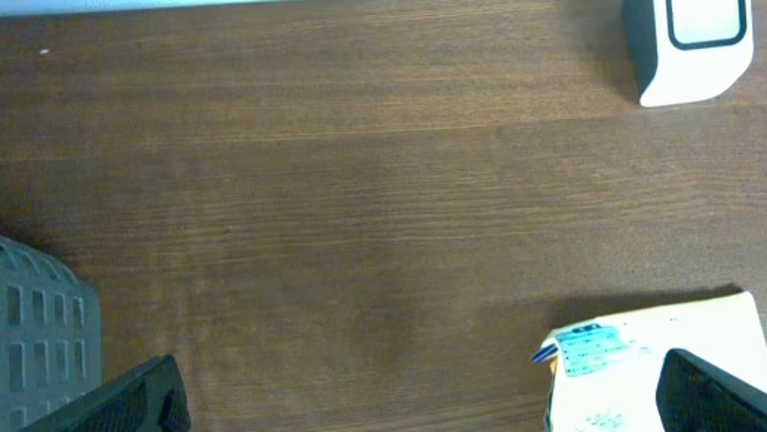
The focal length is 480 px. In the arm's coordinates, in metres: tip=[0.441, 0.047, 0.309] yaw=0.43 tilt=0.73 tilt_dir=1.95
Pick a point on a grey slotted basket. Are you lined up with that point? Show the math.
Grey slotted basket: pixel (25, 361)
Going straight down, the gripper lands at: (406, 350)
Gap right in the image ≈ -0.239 m
Gap up in the image ≈ -0.008 m
Image right, in the arm's axes = (cos(yaw), sin(yaw)) = (cos(0.43), sin(0.43)) = (0.909, 0.417)
Image up, in the arm's axes = (-sin(yaw), cos(yaw)) = (-0.417, 0.909)
Move = gap right * image right + gap up * image up = -0.239 * (0.909, 0.417) + (-0.008) * (-0.417, 0.909) = (-0.214, -0.107) m
Goal = tip + move = (0.441, 0.047) + (-0.214, -0.107) = (0.227, -0.060) m
Length of the move = sqrt((-0.214)^2 + (-0.107)^2) = 0.239 m
Lined up (within 0.02 m)? 0.239 >= 0.02, so no
